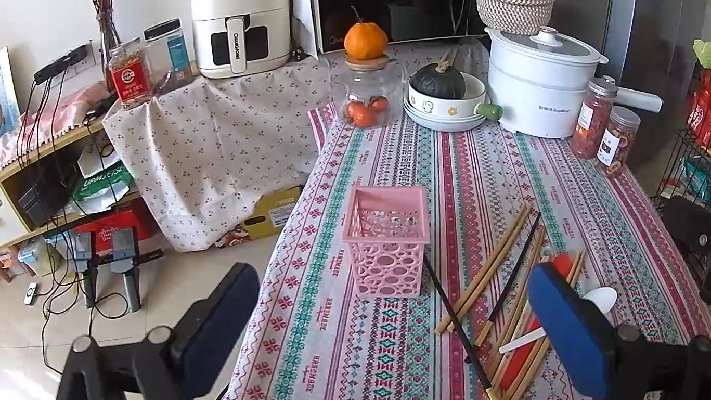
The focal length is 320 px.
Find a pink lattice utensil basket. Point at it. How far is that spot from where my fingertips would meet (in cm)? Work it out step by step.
Where the fingertips would meet: at (391, 258), depth ≈ 13.1 cm
Pink lattice utensil basket: at (388, 243), depth ≈ 26.8 cm
Forward = object depth - fingertip depth = 26.8 - 13.1 = 13.7 cm
Right of the fingertips ≈ -0.3 cm
Down from the fingertips ≈ 2.3 cm
Distance = √(forward² + right² + down²) = √(13.7² + (-0.3)² + 2.3²) = 13.9 cm
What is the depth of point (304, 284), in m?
0.338
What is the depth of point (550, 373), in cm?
23.9
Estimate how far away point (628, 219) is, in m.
0.396
